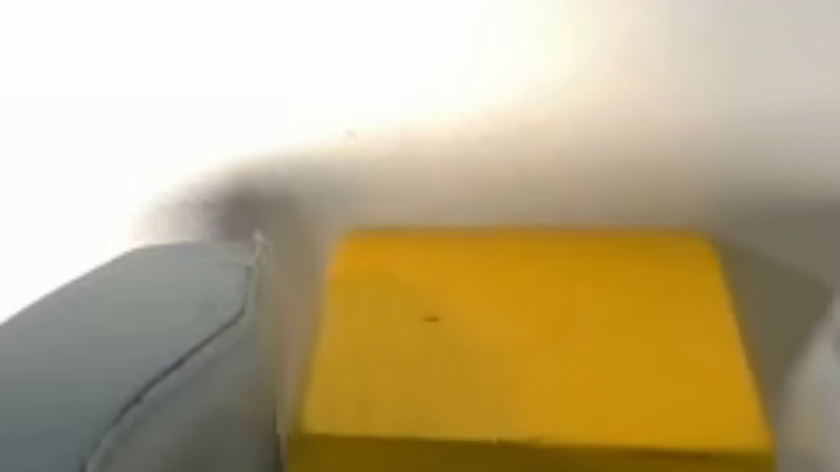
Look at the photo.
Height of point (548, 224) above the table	0 millimetres
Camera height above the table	127 millimetres
